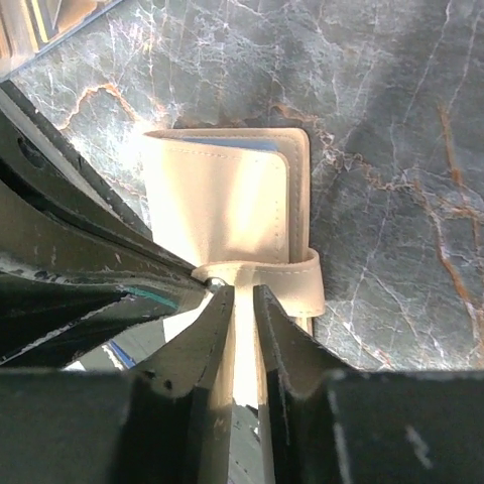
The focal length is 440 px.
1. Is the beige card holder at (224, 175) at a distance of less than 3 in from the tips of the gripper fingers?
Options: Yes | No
Yes
